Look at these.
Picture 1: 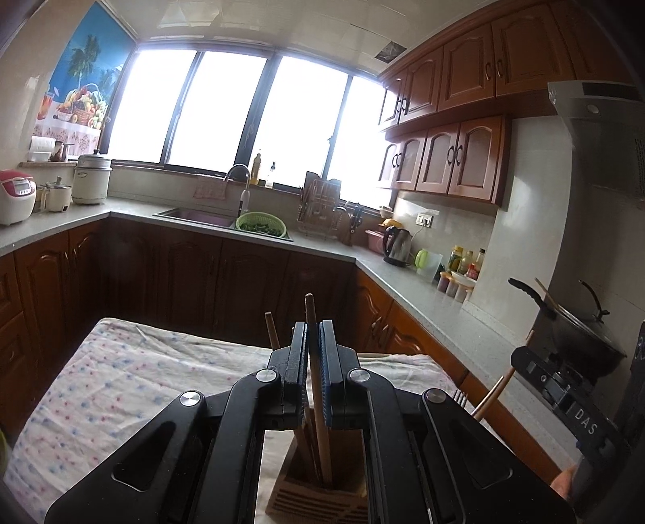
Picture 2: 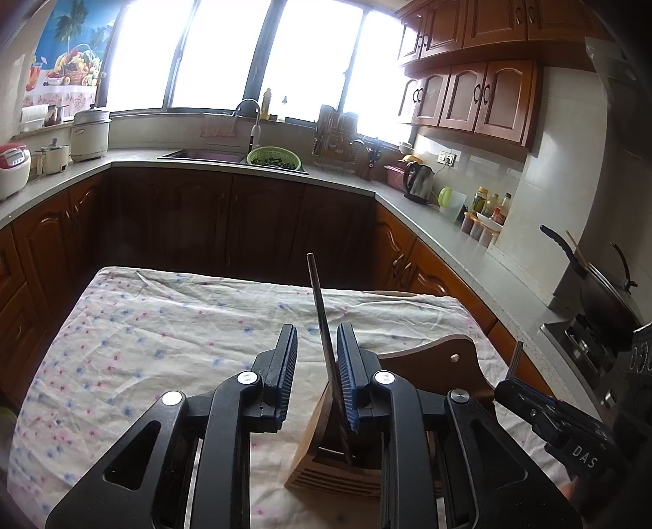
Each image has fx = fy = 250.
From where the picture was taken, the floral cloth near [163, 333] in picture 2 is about 0.3 meters away.
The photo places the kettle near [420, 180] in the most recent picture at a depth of 1.3 meters.
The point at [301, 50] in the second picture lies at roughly 1.4 meters from the camera.
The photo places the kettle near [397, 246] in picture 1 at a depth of 1.4 meters.
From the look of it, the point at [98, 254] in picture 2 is 1.0 meters from the camera.
